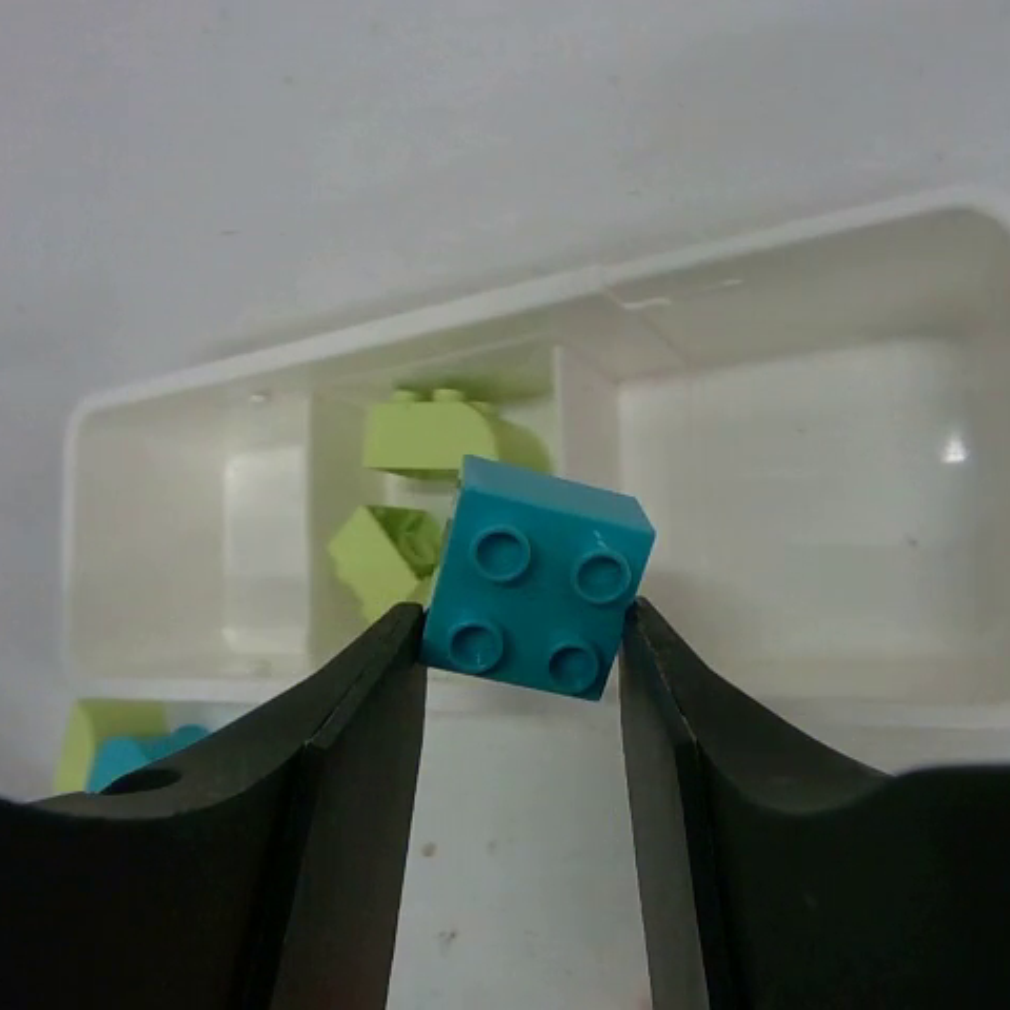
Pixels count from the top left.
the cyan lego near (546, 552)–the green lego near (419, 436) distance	11.7 centimetres.
